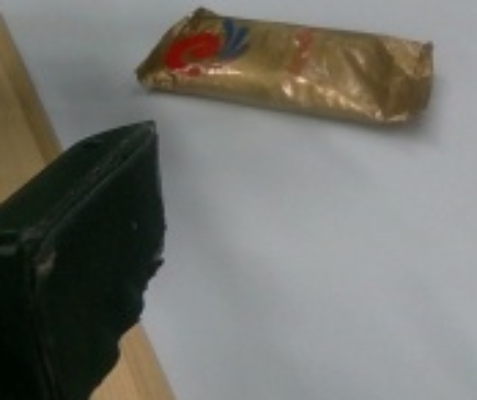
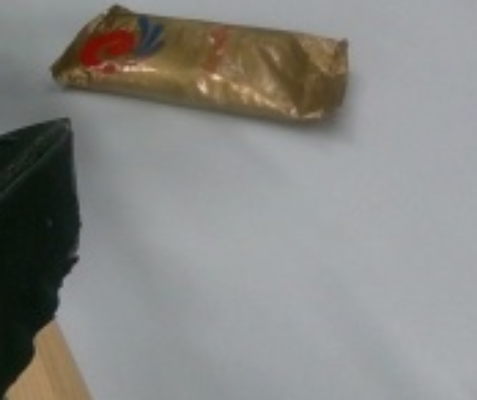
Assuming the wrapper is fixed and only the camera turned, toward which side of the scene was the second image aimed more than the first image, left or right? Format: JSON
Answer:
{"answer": "right"}
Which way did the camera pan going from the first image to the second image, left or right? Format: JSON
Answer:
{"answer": "right"}
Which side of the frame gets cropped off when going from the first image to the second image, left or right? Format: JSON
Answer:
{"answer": "left"}
